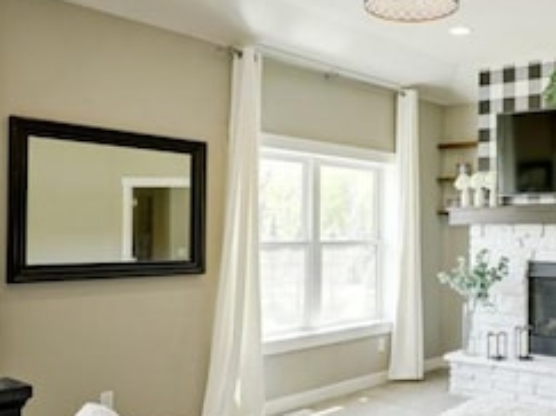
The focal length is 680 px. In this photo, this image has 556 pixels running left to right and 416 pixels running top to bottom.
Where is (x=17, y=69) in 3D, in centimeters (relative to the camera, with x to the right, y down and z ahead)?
(-134, -74, 407)

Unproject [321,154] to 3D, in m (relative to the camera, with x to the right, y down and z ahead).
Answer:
(0.38, -0.44, 5.62)

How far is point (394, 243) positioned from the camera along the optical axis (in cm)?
616

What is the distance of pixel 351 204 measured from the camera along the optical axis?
19.8 feet

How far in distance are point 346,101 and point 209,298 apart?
2.09m

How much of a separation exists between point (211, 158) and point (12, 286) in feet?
4.85

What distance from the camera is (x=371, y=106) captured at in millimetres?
6056

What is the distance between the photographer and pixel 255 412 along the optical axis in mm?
4755

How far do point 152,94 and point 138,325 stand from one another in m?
1.45

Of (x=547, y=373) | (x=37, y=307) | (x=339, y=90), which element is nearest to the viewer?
(x=37, y=307)

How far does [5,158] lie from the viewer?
4018mm

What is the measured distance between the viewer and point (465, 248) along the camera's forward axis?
6610 millimetres

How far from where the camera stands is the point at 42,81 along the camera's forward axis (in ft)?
13.6

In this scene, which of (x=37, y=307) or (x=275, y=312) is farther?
(x=275, y=312)

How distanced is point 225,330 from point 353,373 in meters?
1.56

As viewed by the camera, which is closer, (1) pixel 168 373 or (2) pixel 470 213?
(1) pixel 168 373

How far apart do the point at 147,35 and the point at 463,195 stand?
291 cm

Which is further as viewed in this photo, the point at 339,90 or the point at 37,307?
the point at 339,90

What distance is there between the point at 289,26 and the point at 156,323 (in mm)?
2105

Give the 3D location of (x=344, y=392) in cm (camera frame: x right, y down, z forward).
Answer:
(57, 153, 564)

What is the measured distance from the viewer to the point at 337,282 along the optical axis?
19.3ft

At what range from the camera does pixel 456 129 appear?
6.67 m

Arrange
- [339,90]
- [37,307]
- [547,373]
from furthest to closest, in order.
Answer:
[339,90], [547,373], [37,307]
